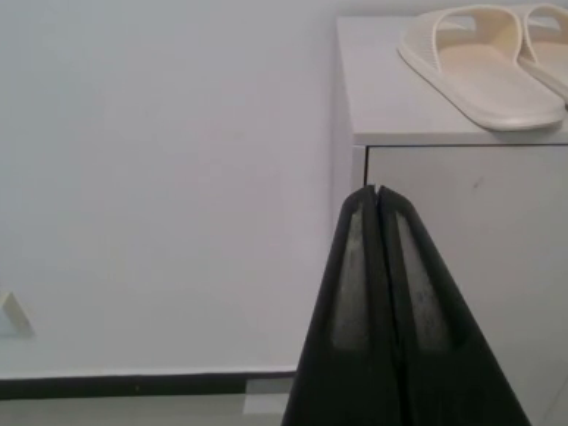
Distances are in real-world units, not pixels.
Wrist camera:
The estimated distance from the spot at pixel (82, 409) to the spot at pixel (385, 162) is 848 millimetres.
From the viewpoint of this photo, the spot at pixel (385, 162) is 305 millimetres away.
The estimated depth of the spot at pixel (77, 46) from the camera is 540 millimetres.
